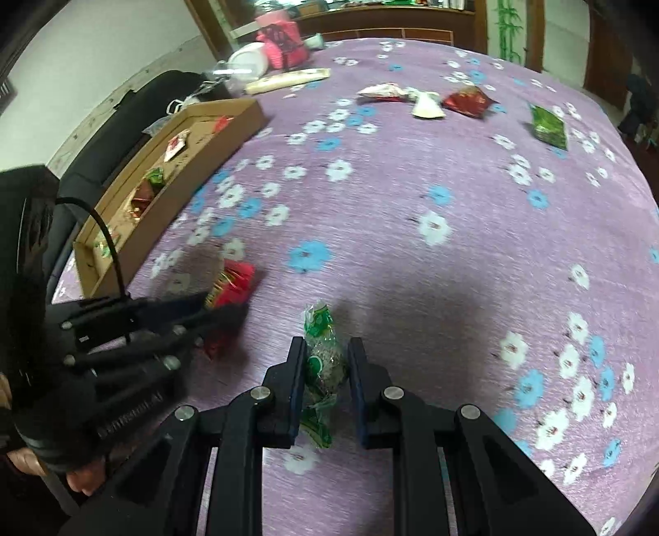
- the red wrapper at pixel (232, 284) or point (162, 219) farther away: Point (162, 219).
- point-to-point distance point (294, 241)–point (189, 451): 0.145 metres.
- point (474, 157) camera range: 0.174 metres.
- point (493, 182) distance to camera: 0.159 metres.
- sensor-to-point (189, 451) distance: 0.050 metres.
